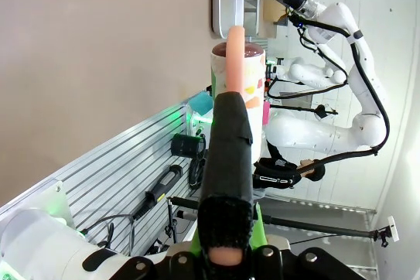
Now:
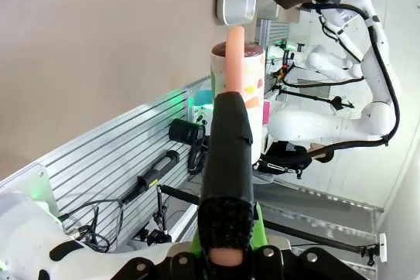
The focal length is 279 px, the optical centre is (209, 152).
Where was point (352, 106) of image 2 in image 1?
[335, 112]
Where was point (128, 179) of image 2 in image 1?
[137, 195]
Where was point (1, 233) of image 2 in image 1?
[22, 251]
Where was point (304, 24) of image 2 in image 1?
[281, 39]
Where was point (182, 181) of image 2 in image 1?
[185, 196]
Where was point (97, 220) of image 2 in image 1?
[112, 237]
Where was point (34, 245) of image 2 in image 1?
[62, 258]
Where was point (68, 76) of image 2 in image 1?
[95, 81]
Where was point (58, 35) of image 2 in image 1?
[86, 40]
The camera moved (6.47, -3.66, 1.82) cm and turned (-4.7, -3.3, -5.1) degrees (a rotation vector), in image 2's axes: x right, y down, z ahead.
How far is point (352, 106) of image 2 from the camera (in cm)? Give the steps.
Match in image 1: (335, 112)
Lens distortion: too large to triangulate
Estimated depth ≈ 228.1 cm
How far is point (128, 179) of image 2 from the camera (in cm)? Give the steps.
Match in image 1: (137, 195)
Lens distortion: small
Without the rotation = (137, 195) rotated by (4.7, 3.3, 5.1) degrees = (152, 166)
Shift in x = 152 - 128 = 24 px
Pixels from centre = 152 - 209 = -57 px
Depth = (focal length * move right - pixels from centre * move ahead) / shift = (279 * 6.47 - (-57) * 1.82) / 24 = (1805.13 - (-103.74)) / 24 = 1908.87 / 24 = 79.5 cm
